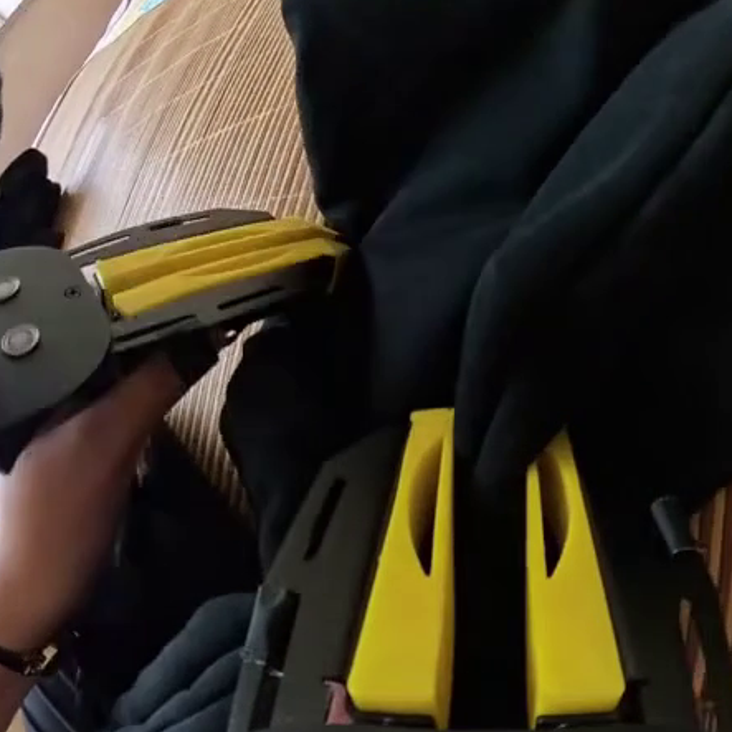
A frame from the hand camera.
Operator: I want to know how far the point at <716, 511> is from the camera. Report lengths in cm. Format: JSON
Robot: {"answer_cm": 12.4}
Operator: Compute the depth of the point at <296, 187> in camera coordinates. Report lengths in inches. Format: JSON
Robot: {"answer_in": 11.3}
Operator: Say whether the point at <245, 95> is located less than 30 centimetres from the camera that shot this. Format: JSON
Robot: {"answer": false}
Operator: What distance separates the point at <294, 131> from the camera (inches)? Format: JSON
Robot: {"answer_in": 12.2}
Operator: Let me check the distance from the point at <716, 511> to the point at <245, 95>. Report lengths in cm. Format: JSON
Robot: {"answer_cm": 44.1}
